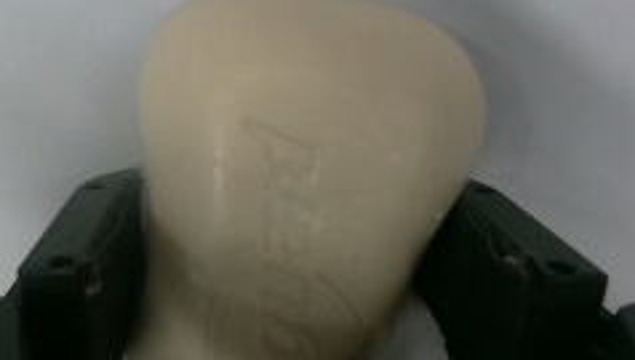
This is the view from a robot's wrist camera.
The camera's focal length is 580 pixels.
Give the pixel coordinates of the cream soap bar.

[305, 257]

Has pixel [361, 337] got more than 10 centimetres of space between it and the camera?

No

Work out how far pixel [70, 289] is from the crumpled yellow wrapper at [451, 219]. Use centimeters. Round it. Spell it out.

No crumpled yellow wrapper in view

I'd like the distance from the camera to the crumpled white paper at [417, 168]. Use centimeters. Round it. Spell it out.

Not in frame

